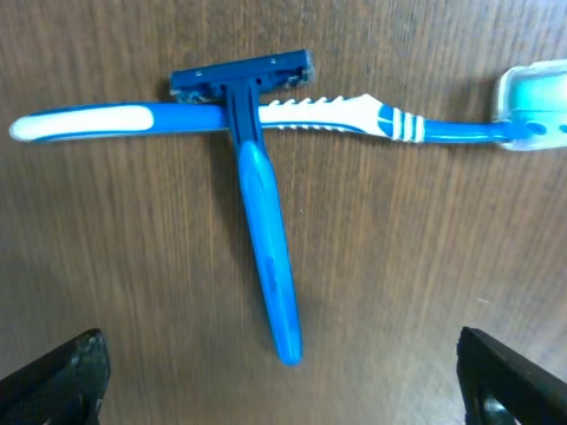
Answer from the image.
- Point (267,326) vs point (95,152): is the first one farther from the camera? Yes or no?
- yes
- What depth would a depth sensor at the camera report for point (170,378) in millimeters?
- Point (170,378) sits about 175 mm away.
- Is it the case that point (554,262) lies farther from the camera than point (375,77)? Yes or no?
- yes
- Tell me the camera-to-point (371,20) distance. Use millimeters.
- The depth is 116 mm.
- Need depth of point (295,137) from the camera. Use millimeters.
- Roughly 130 mm.
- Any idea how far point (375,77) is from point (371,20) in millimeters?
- Around 16 mm.
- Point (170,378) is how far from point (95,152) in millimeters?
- I'd say 107 mm.
